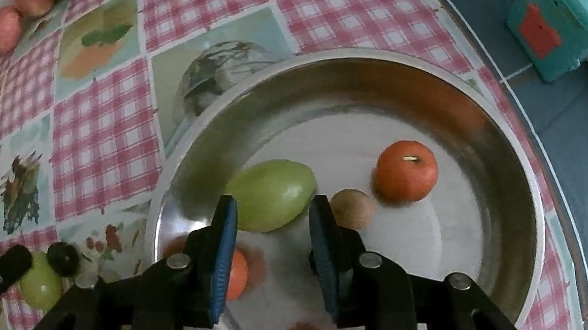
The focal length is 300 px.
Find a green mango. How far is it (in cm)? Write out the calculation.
Pixel: (270, 192)
Edge pixels: (261, 162), (285, 224)
Apparent size = √((285 - 261)² + (224 - 162)²) = 66 px
Physical size ≈ 3.6 cm
Distance from the camera = focal length × physical size / apparent size = 300 × 3.6 / 66 = 16.4 cm
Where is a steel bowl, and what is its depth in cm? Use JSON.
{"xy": [327, 109], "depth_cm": 19.7}
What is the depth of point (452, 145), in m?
0.17
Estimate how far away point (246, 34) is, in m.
0.24
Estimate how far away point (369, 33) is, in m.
0.22
